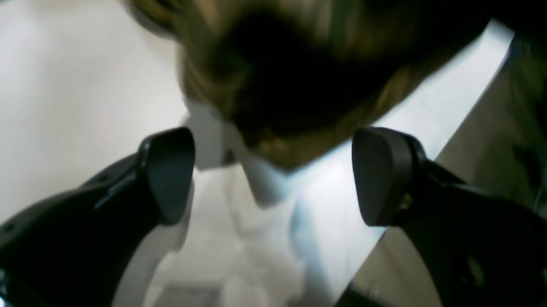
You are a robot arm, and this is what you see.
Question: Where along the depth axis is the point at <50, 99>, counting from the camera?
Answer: 132 millimetres

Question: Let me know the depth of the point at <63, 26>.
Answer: 141 millimetres

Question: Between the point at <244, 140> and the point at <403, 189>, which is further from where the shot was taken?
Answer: the point at <244, 140>

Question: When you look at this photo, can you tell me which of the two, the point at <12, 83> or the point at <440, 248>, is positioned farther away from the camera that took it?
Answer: the point at <12, 83>

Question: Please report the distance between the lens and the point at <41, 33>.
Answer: 137 millimetres

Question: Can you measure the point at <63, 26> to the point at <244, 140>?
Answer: 131 millimetres

